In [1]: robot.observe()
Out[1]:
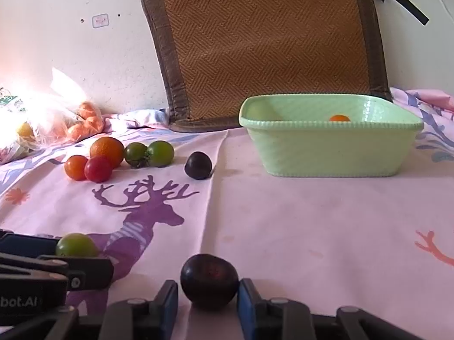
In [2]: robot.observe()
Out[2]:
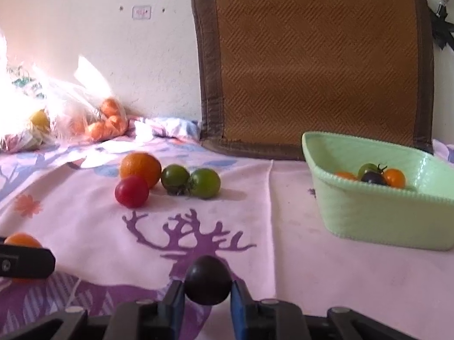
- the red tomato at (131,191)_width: 3.0 centimeters
